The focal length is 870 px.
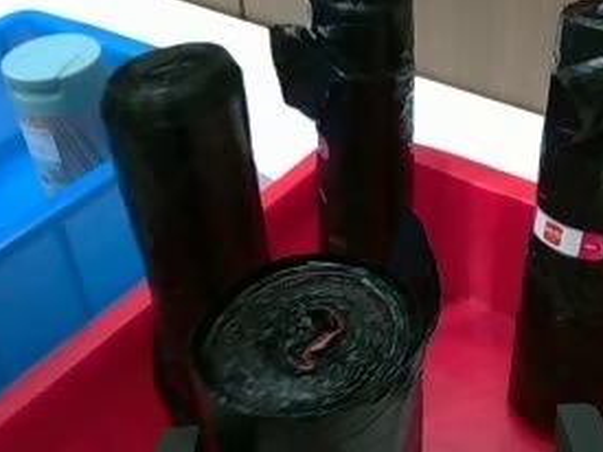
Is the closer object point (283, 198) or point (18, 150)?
point (283, 198)

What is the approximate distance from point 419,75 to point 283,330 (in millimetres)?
423

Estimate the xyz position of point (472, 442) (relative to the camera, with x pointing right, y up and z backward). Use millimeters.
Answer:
(67, -83, -336)

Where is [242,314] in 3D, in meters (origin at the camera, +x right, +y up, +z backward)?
(-0.012, -0.018, -0.175)

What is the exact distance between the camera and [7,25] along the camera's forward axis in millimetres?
499

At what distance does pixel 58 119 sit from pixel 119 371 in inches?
6.68

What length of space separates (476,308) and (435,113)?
180 mm

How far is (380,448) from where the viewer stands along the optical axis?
0.16 meters

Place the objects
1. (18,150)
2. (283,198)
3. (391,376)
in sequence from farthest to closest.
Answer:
(18,150), (283,198), (391,376)

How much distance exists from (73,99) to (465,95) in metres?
0.25

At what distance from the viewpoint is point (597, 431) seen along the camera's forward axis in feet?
0.50

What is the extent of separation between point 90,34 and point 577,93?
30.6 centimetres

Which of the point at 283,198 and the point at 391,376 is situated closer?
the point at 391,376

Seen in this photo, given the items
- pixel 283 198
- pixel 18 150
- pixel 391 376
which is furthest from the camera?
pixel 18 150

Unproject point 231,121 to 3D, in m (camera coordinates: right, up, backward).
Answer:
(-0.020, 0.030, -0.249)

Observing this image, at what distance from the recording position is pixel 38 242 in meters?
0.36

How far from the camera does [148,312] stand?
0.31m

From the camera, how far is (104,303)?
41.2 centimetres

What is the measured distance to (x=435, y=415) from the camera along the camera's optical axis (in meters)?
0.35

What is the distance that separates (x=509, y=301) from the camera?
37.8 cm

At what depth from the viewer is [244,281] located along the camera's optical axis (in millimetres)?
182

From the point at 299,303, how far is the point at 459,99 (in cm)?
39.2
